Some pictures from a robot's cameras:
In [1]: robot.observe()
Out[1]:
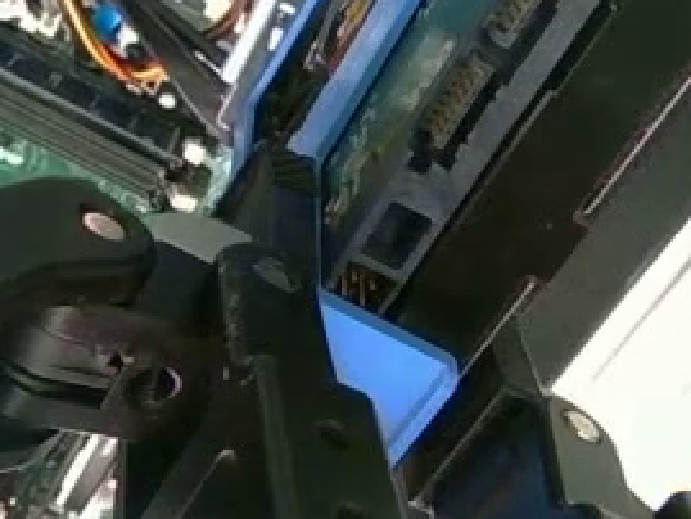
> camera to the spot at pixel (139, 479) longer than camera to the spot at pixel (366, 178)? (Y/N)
N
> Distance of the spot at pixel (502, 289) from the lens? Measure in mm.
129mm
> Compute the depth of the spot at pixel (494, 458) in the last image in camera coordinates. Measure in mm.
123mm
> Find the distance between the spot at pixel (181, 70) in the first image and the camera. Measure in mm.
312mm
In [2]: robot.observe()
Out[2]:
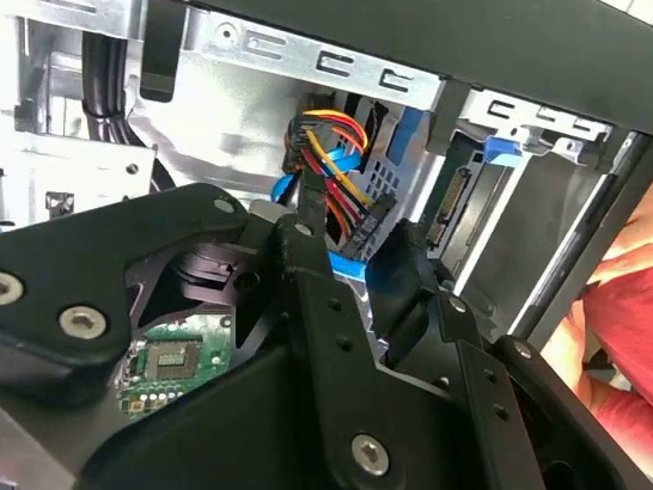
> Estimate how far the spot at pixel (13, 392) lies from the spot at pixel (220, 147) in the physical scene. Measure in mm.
275mm
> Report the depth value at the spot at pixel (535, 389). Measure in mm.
106mm
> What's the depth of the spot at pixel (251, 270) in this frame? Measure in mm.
114mm
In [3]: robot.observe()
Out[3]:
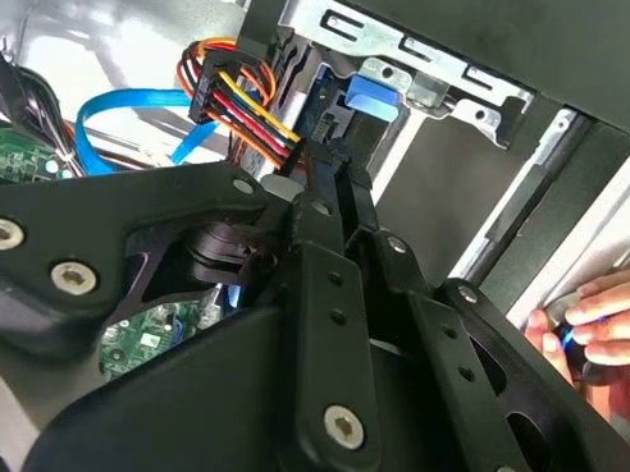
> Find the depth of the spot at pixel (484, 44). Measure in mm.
144mm
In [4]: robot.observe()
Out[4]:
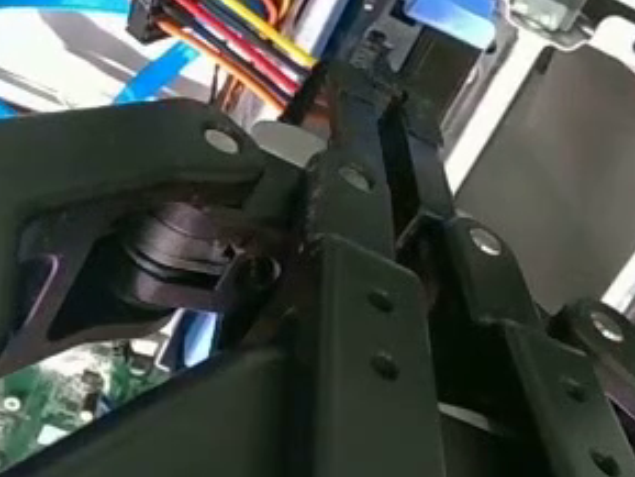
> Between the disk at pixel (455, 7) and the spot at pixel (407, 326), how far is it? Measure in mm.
85mm
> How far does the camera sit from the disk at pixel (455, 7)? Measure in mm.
157mm
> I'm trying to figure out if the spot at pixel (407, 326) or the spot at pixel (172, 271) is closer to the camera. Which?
the spot at pixel (407, 326)
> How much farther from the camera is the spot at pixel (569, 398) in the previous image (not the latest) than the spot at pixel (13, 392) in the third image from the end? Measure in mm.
39mm
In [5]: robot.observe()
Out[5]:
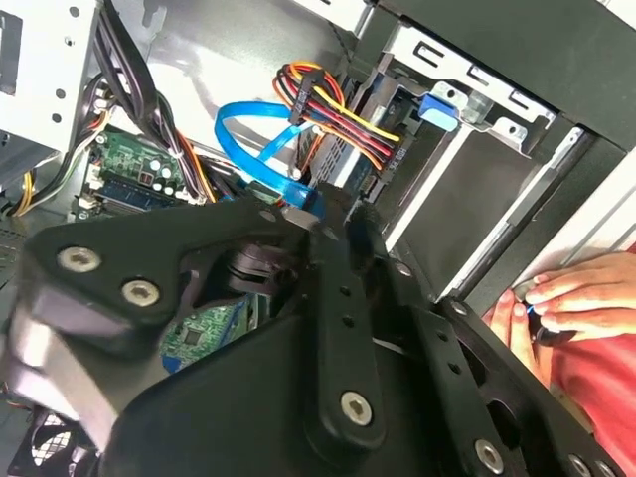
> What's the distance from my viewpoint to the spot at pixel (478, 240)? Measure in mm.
205mm
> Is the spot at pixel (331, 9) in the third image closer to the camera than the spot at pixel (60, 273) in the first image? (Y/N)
N
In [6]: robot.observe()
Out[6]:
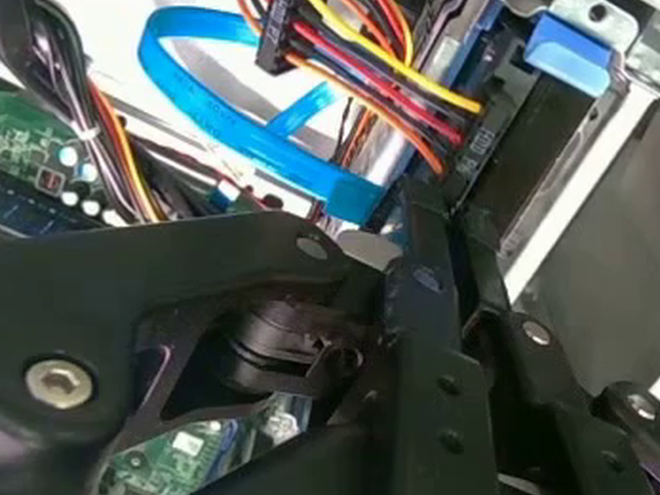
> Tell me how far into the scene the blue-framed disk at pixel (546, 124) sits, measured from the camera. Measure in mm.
159mm
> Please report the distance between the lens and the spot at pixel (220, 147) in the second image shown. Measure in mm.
320mm
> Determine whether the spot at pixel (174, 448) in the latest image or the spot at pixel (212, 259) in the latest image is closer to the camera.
the spot at pixel (212, 259) in the latest image
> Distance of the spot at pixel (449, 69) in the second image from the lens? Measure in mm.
153mm
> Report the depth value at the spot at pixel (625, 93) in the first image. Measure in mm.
117mm
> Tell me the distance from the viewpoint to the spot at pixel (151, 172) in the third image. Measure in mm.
97mm
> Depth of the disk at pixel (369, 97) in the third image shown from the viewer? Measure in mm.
160mm
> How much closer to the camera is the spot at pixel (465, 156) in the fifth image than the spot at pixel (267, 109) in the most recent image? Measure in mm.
49mm
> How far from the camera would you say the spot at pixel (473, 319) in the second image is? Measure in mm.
122mm
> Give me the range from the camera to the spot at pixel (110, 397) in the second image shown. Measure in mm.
67mm
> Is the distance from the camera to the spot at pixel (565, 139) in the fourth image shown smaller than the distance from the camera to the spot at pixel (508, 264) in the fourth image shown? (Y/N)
N
